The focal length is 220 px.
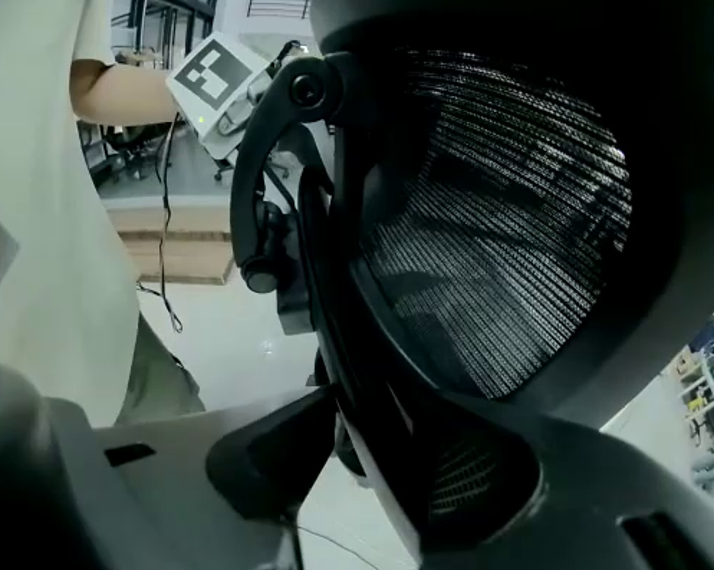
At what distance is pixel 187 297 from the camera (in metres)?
1.244

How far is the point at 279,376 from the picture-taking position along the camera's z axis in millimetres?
1075

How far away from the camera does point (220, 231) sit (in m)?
1.477

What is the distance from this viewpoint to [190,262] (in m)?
1.345

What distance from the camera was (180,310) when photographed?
1.180 meters

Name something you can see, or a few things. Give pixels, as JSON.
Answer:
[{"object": "backrest", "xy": [516, 204]}]

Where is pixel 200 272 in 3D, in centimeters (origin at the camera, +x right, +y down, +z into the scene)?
(-106.2, -8.5, 131.9)

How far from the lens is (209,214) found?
1.575 m

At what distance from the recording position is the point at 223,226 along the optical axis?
1513 mm

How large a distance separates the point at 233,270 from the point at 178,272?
1.258 ft

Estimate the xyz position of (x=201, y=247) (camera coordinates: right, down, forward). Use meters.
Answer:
(-1.157, -0.273, 1.441)

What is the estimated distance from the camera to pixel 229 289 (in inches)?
53.31
